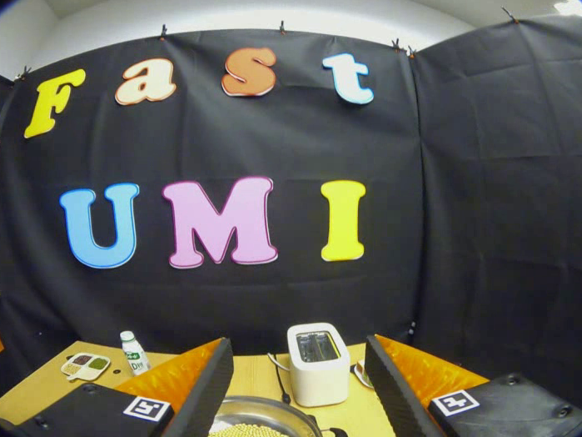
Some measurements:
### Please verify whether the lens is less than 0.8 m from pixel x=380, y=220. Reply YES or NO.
NO

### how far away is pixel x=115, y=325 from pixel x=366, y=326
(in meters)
1.012 m

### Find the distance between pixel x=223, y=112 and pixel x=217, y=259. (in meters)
0.635 m

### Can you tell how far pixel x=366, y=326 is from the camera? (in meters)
1.004 m

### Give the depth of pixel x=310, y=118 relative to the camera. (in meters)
1.024 m

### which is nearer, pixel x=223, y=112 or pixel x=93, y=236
Pixel x=93, y=236

